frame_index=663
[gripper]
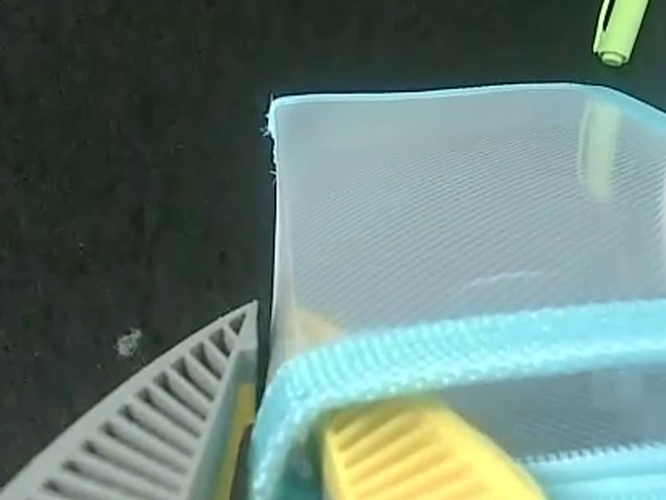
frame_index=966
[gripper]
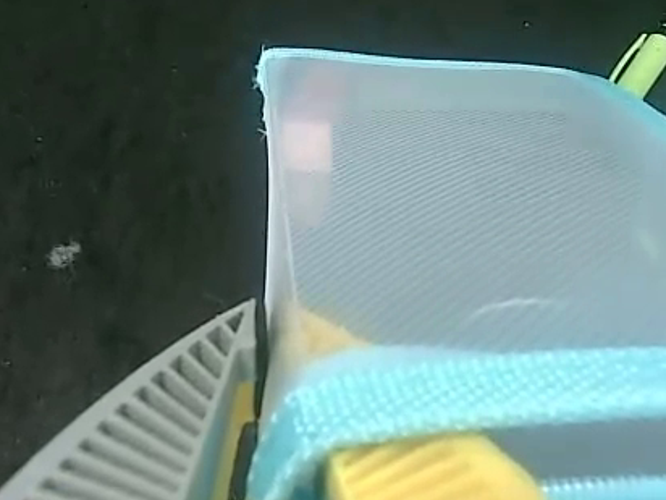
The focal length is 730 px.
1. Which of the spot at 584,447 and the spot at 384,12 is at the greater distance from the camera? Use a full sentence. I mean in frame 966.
Ranking the spot at 584,447 and the spot at 384,12 by depth, the farther comes out as the spot at 384,12.
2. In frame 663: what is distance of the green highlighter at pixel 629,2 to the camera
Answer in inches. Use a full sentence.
The camera's distance to the green highlighter at pixel 629,2 comes out to 13.4 inches.
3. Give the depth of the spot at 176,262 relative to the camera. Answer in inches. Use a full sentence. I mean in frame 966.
The estimated depth of the spot at 176,262 from the camera is 12.5 inches.
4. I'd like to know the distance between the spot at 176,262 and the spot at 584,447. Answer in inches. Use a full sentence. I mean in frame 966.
The direct distance between the spot at 176,262 and the spot at 584,447 works out to 9.3 inches.
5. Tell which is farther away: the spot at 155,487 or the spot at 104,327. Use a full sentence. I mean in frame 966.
Of the two, the spot at 155,487 and the spot at 104,327, the farther is the spot at 104,327.
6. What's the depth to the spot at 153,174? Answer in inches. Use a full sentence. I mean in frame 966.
The spot at 153,174 lies at roughly 12.8 inches from the camera.
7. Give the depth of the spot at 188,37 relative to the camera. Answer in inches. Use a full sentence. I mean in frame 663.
The range from the camera to the spot at 188,37 is 14.2 inches.
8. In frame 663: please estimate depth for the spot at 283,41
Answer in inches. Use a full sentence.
Relative to the camera, the spot at 283,41 sits at a depth of 14.0 inches.
